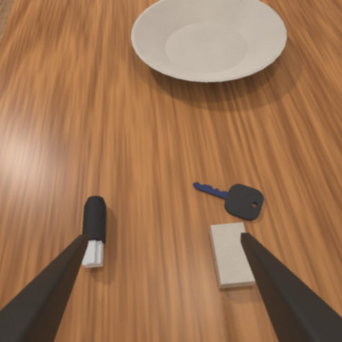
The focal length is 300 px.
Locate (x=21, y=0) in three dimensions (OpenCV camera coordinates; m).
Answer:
(-0.193, -0.221, 0.386)

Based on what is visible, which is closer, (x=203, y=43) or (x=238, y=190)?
(x=238, y=190)

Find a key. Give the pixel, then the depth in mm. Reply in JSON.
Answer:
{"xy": [237, 200], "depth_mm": 218}

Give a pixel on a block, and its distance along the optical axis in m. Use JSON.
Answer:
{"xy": [230, 255], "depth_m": 0.188}

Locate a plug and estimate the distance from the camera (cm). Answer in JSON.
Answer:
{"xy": [95, 231], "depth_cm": 19.6}

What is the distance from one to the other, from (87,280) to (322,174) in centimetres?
18.4

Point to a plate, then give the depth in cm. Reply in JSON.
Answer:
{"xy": [209, 38], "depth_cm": 31.9}

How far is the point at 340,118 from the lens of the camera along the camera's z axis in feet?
0.85

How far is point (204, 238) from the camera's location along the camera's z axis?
0.21 meters

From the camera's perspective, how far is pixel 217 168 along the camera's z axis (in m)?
0.24

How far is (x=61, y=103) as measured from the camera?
0.28m

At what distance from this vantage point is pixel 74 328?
179 mm

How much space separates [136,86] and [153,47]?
0.159 feet

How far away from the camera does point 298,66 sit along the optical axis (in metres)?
0.30

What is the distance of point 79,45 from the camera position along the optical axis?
0.33 metres

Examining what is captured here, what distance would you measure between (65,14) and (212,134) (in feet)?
0.83

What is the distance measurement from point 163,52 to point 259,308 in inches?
9.70

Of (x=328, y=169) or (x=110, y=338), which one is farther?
(x=328, y=169)

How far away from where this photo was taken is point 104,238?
0.651 ft

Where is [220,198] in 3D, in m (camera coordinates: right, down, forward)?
(0.036, 0.021, 0.222)
